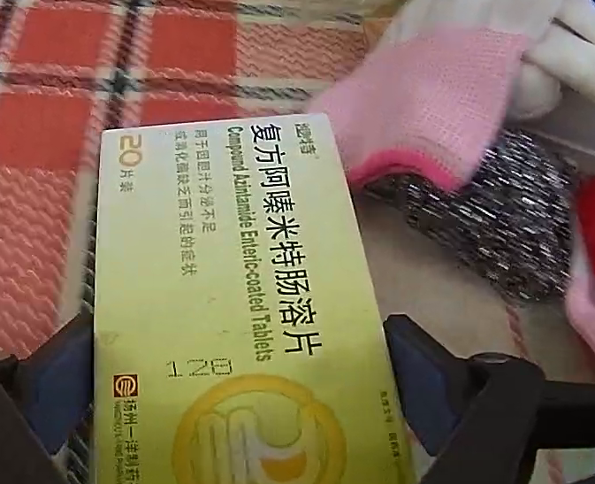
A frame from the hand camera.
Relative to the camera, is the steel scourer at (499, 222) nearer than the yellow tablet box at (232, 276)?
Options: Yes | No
No
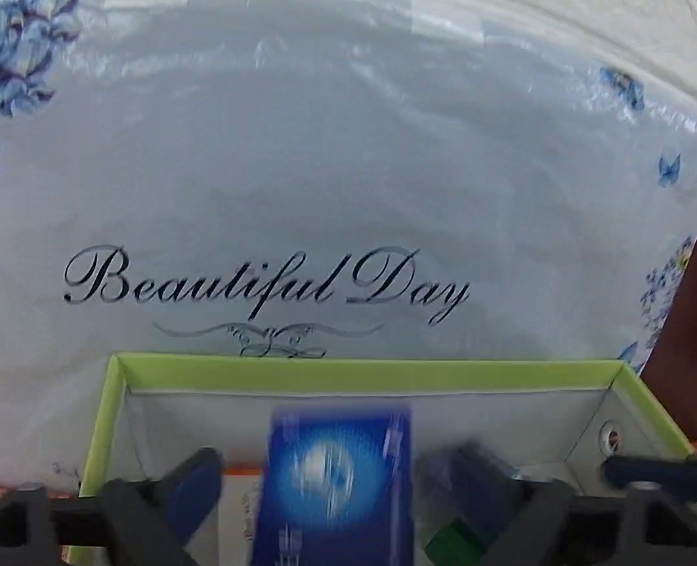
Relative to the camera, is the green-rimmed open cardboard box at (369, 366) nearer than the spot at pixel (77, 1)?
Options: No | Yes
No
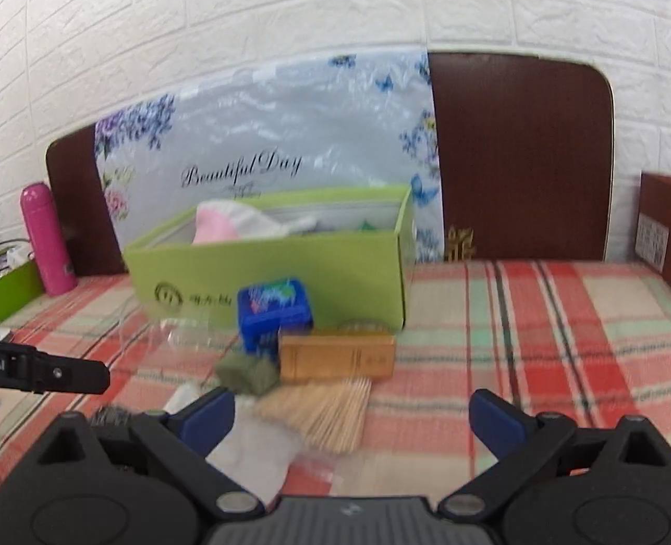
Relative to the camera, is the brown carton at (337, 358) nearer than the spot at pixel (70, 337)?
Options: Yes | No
Yes
